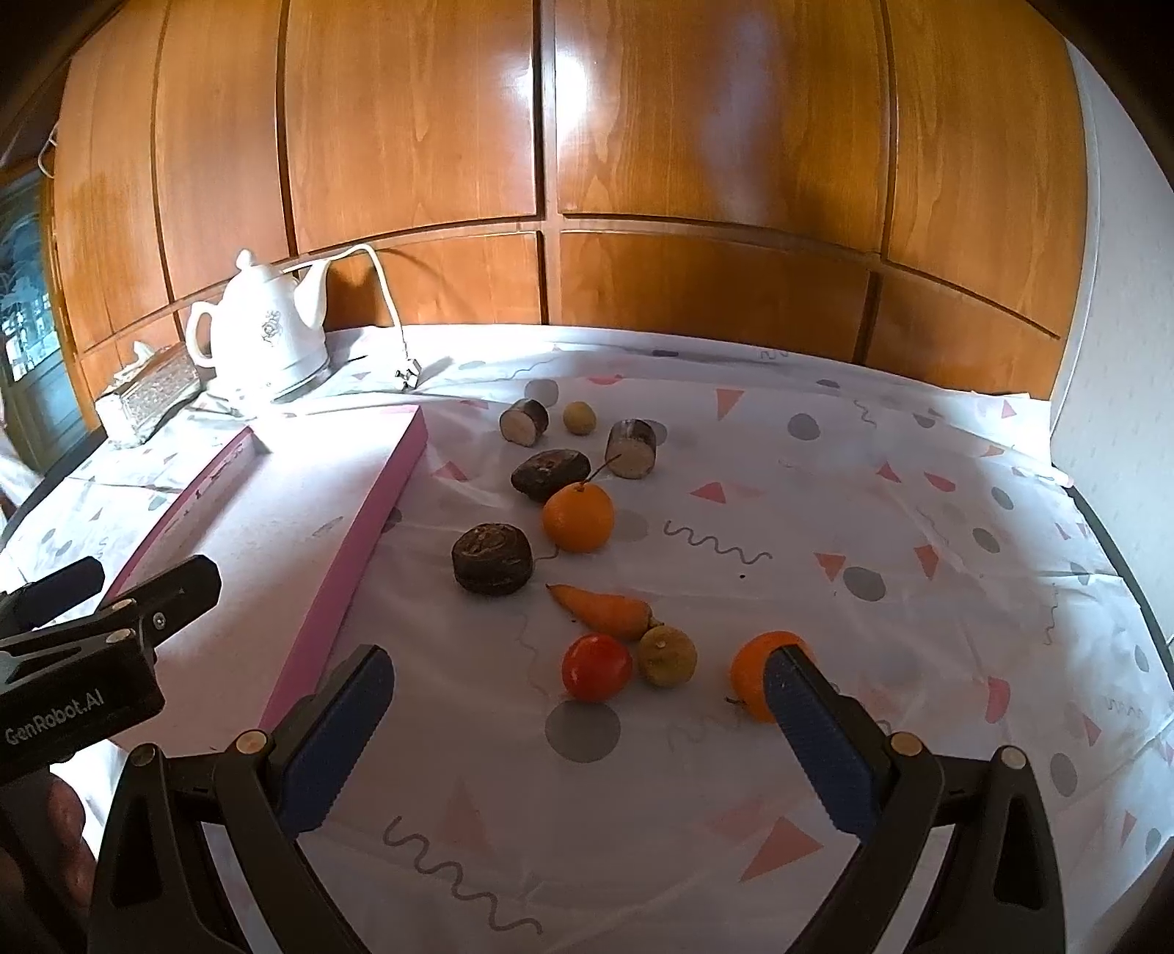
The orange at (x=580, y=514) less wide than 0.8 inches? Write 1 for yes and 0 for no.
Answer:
0
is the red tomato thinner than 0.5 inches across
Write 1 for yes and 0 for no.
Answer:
0
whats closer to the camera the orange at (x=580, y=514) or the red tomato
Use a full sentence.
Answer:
Of the orange at (x=580, y=514) and the red tomato, the one in front from the camera's view is the red tomato.
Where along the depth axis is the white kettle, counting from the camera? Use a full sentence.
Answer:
Along the camera's viewing axis, the white kettle is 15.0 inches out.
